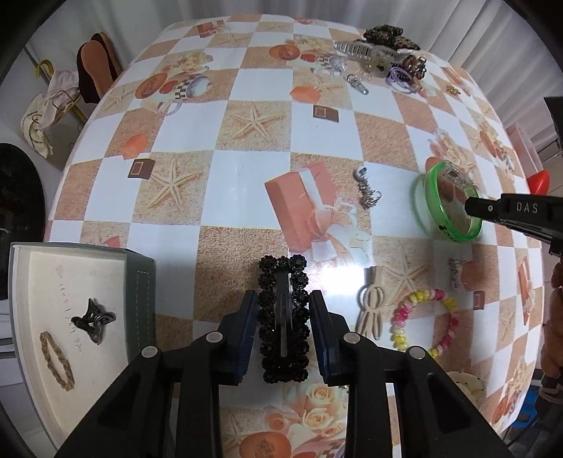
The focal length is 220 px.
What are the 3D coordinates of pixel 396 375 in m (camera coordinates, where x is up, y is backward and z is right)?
(-0.049, -0.060, 0.041)

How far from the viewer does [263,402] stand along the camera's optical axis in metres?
0.122

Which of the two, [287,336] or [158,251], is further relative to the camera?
[158,251]

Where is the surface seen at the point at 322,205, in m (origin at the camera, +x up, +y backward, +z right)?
(0.026, -0.158, 0.029)

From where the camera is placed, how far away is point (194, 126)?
16.6 centimetres

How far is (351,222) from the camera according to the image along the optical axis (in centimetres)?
15.6

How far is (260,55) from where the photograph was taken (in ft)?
0.659

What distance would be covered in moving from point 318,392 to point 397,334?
7.3 centimetres

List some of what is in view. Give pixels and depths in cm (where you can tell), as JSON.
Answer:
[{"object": "black beaded hair clip", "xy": [283, 317], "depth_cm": 11.5}, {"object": "grey jewelry box", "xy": [53, 317]}, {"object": "beige hair clip", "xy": [369, 310], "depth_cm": 14.2}, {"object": "braided brown ring", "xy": [56, 359]}]

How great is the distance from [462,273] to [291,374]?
179mm

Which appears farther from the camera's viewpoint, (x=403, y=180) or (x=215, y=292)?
(x=403, y=180)

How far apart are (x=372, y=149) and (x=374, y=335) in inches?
6.19

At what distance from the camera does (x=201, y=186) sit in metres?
0.154

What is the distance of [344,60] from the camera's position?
0.696 feet

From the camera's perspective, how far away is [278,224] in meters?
0.152

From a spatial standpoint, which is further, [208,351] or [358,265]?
[358,265]

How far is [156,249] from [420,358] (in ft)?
0.551

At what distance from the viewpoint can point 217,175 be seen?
0.157m
